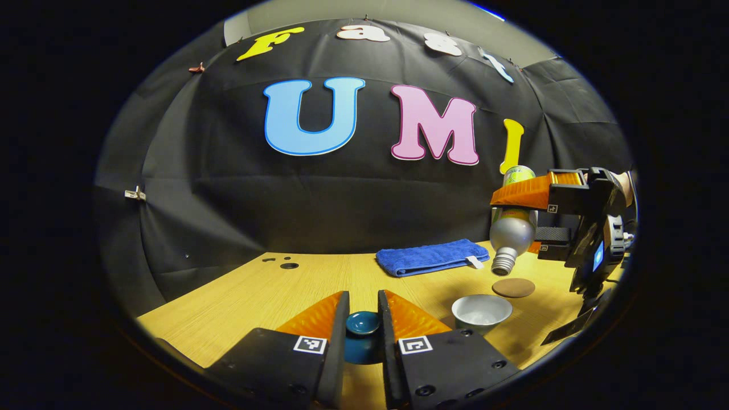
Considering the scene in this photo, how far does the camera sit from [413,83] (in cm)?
51.2

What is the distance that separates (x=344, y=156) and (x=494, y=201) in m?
0.449

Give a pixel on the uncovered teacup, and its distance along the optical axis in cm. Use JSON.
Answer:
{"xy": [482, 311], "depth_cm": 16.8}

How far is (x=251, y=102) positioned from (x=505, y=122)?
105.3 centimetres

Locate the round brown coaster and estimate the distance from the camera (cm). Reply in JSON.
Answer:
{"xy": [513, 286], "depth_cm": 25.1}

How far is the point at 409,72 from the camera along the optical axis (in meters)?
0.498

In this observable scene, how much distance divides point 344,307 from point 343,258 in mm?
499

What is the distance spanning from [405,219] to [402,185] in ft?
0.441

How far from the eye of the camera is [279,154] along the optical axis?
1.653 ft

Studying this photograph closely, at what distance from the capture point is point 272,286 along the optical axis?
0.334m

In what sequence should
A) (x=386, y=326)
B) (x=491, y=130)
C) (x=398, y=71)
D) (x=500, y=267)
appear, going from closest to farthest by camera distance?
(x=386, y=326)
(x=500, y=267)
(x=398, y=71)
(x=491, y=130)

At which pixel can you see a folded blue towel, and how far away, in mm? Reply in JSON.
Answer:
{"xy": [431, 257], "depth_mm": 504}

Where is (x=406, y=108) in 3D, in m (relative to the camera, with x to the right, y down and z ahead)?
(0.128, -0.385, 0.529)

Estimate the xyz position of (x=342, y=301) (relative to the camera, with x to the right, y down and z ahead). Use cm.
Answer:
(-1.9, 7.5, 11.6)

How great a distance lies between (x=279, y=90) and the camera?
43.8cm

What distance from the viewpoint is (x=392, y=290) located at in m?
0.346

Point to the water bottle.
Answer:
[511,228]

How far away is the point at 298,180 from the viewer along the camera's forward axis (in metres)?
0.541

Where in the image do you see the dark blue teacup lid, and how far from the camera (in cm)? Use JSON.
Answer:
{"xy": [364, 323], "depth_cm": 10.0}

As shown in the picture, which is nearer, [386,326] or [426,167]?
[386,326]

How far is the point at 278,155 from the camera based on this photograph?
19.89 inches
